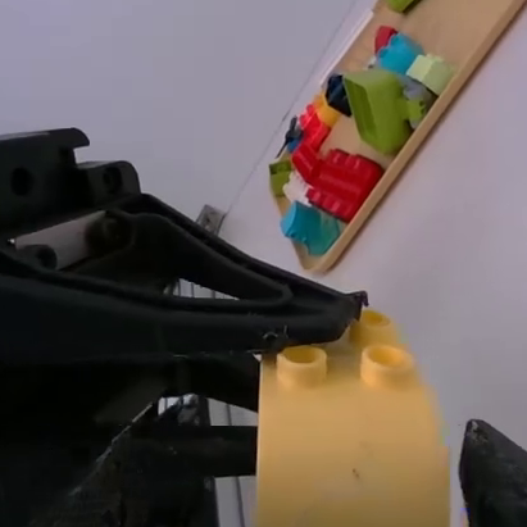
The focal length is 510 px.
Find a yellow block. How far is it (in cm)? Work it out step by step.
Pixel: (353, 472)
Edge pixels: (258, 430), (443, 430)
Apparent size = 443 − 258 = 185 px
Physical size ≈ 3.1 cm
Distance = focal length × physical size / apparent size = 510 × 3.1 / 185 = 8.5 cm
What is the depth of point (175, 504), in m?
0.410
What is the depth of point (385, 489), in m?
0.081
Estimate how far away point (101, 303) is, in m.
0.098
